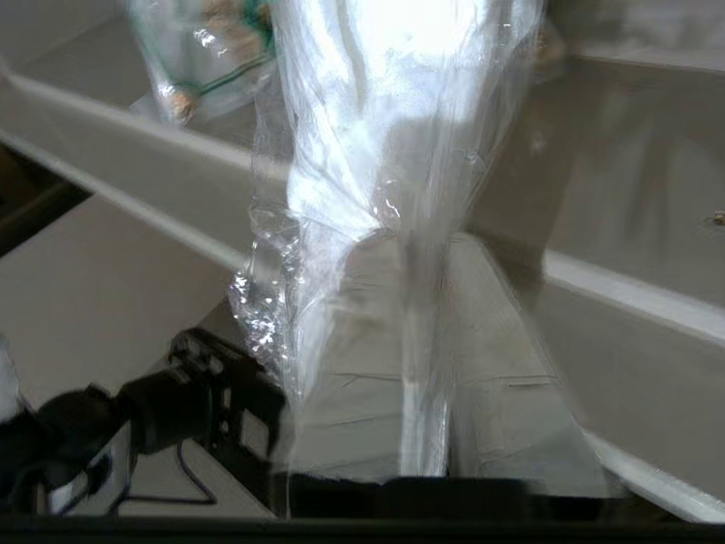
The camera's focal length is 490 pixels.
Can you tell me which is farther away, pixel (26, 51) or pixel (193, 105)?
pixel (26, 51)
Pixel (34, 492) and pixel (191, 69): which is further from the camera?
pixel (34, 492)
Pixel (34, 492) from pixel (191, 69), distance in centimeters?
38.7
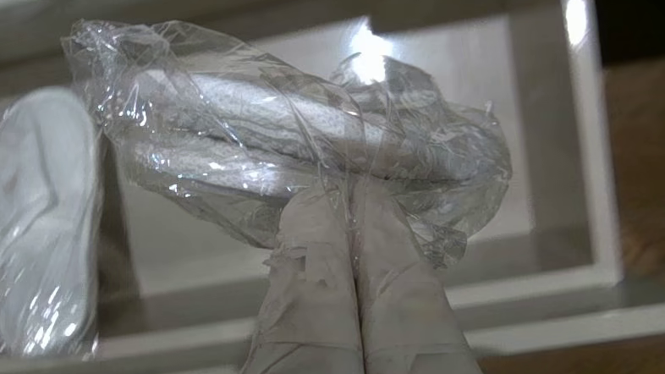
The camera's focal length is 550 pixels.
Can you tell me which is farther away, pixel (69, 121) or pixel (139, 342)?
pixel (69, 121)
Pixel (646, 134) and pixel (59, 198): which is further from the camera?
pixel (646, 134)
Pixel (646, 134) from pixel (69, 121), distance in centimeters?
88.9
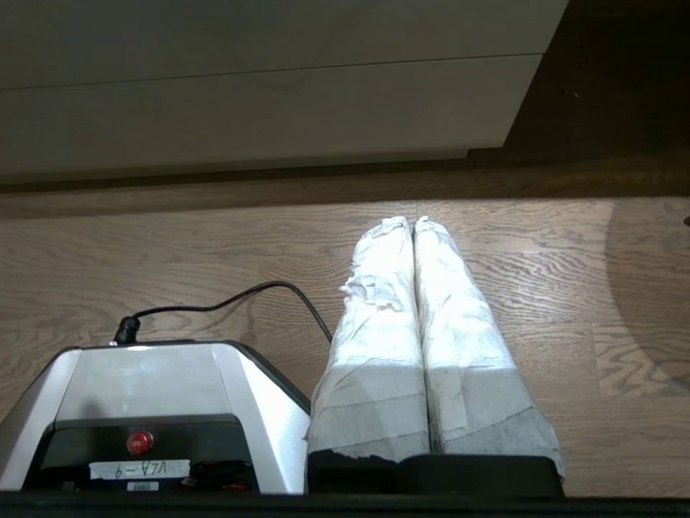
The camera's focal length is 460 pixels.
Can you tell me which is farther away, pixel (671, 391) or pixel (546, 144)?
pixel (546, 144)
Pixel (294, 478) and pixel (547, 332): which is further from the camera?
pixel (547, 332)
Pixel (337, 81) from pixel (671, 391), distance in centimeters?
74.9
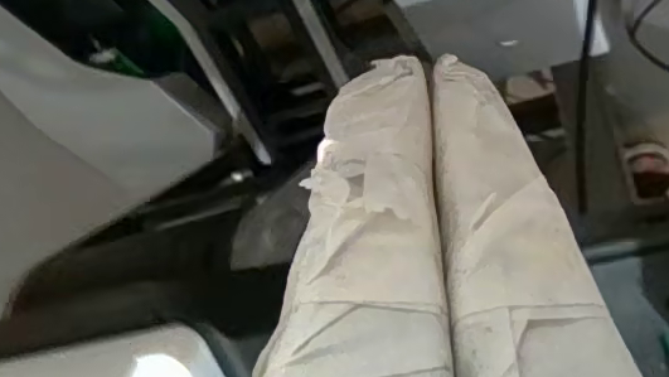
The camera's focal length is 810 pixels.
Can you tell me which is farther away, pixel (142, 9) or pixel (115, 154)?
pixel (115, 154)
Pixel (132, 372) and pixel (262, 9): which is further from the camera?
pixel (262, 9)
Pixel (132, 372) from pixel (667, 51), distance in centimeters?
100.9
